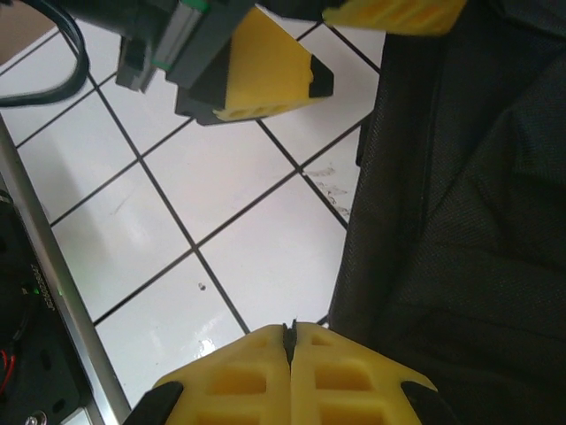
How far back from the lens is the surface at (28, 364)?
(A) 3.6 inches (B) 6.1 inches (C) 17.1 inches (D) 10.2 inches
(D)
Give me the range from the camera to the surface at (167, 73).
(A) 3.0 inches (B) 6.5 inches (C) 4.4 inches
(C)
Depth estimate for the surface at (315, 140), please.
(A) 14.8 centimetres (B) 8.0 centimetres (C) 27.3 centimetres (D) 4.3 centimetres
(C)
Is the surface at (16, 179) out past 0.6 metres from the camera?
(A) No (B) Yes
(A)
